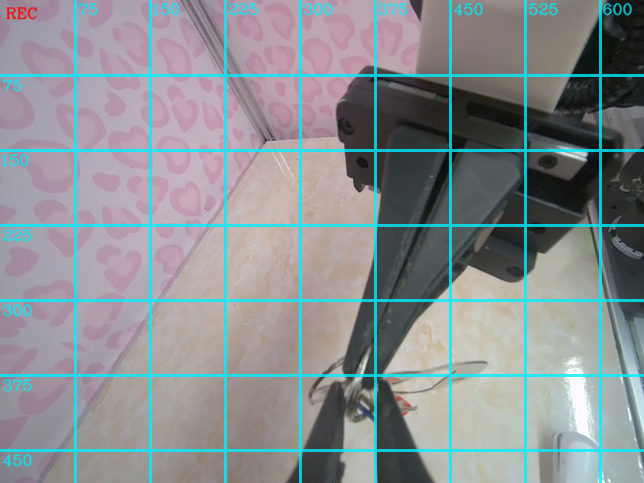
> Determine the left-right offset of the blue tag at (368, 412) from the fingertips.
Right: 0.4 cm.
